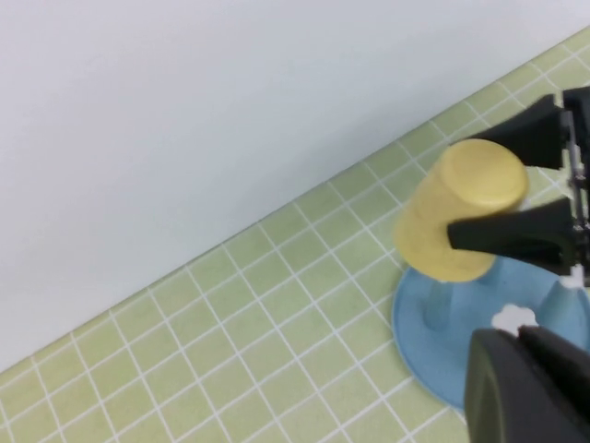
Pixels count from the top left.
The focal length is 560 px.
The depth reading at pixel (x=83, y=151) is 18.5 inches.
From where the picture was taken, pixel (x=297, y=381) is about 22.7 inches away.
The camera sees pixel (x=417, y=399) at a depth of 21.5 inches.
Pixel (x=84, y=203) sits 20.4 inches from the camera.
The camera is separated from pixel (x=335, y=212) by 26.3 inches.
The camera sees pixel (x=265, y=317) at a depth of 24.4 inches.
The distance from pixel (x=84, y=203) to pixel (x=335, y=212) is 11.2 inches.
